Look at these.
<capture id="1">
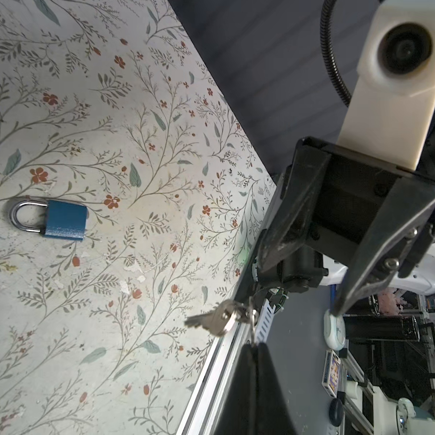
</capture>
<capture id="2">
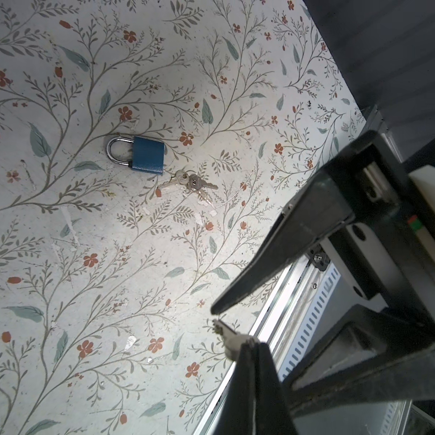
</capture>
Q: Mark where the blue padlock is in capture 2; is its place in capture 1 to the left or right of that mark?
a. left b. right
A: a
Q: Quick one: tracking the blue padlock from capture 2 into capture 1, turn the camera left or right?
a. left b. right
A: a
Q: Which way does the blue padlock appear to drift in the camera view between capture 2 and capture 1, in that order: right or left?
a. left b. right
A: a
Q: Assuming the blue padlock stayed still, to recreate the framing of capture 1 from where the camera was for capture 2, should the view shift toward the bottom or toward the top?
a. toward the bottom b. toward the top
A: b
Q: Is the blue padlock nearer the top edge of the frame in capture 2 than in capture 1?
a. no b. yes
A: b
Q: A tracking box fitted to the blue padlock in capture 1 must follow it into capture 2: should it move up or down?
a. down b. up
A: b
